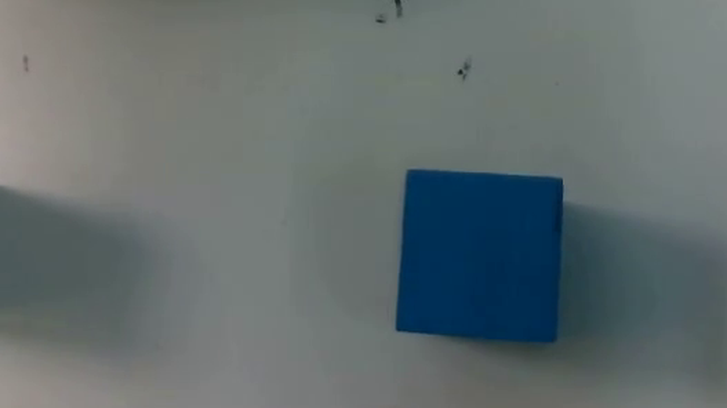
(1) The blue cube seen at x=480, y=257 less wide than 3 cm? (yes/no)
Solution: no
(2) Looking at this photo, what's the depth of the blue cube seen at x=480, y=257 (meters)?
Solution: 0.256 m
